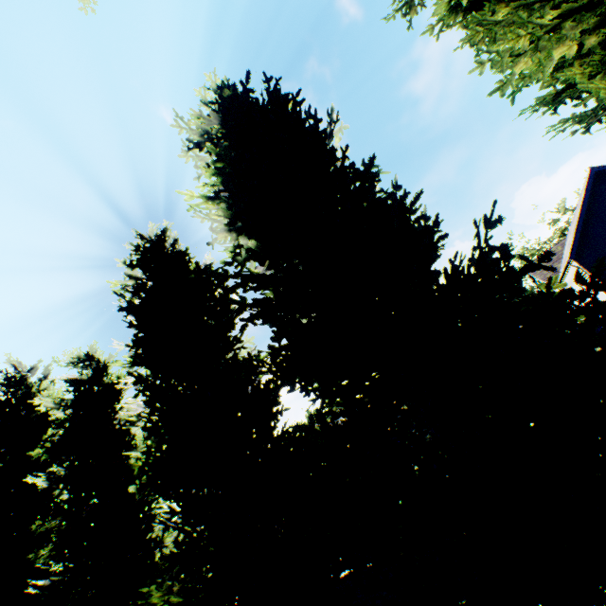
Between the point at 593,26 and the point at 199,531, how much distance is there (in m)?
10.1

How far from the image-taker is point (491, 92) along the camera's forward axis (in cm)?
708

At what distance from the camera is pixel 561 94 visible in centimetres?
583

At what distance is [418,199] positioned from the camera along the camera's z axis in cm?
427

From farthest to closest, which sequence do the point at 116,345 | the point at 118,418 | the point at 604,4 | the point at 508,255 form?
the point at 118,418, the point at 116,345, the point at 604,4, the point at 508,255

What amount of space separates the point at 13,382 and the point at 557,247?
48.1 m

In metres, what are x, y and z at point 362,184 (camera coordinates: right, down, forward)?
(0.89, -1.79, 4.57)

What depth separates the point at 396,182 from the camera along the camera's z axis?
18.8ft

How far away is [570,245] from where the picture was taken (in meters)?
23.0

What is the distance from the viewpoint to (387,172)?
6082 mm

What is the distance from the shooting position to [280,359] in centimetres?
453

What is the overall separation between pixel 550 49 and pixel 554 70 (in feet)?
4.39

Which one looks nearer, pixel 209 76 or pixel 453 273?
pixel 453 273

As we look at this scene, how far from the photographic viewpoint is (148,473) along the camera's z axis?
20.7 ft

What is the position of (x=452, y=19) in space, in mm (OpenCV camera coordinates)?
(3486, -6628, 7082)

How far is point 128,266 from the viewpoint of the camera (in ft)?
29.7

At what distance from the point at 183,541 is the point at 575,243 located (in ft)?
95.4

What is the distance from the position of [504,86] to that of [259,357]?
806cm

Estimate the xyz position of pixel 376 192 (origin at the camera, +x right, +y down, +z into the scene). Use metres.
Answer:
(1.44, -2.16, 5.93)

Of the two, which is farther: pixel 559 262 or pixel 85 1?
pixel 559 262

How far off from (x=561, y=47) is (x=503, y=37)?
3.45 feet

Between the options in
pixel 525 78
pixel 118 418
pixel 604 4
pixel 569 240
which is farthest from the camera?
pixel 569 240

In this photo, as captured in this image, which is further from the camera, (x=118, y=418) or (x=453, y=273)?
(x=118, y=418)
